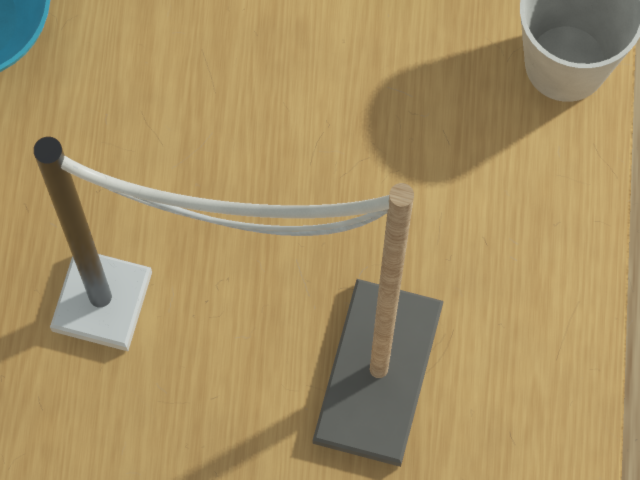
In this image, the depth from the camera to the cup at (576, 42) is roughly 1.45 metres.
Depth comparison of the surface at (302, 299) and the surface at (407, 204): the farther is the surface at (302, 299).
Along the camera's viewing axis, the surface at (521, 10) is 1.36 metres out.
